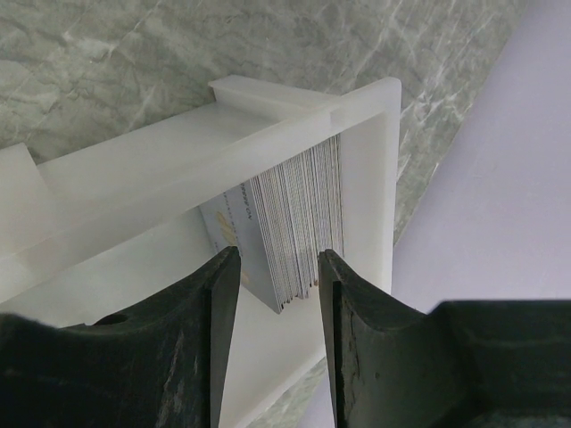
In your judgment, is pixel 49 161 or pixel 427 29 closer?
pixel 49 161

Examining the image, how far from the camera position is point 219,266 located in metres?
0.119

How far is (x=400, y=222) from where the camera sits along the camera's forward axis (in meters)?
0.341

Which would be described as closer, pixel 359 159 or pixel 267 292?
pixel 359 159

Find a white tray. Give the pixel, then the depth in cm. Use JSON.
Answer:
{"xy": [366, 178], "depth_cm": 15.3}

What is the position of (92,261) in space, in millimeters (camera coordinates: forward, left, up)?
(158, 91, -23)

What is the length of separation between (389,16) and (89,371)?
24.8 cm

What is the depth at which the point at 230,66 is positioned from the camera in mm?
168

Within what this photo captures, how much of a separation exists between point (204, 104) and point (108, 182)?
0.075m

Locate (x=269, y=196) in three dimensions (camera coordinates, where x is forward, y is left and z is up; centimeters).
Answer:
(13.9, 0.9, 0.6)

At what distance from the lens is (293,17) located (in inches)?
7.07

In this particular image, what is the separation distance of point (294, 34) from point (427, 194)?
278 millimetres

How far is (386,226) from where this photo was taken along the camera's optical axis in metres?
0.166

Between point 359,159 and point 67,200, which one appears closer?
point 67,200

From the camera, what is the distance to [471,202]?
376mm

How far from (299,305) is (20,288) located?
5.05 inches

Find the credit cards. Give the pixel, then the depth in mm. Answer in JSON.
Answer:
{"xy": [299, 223], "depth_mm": 156}

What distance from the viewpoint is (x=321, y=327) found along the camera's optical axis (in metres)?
0.171

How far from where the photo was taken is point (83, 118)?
0.447 feet
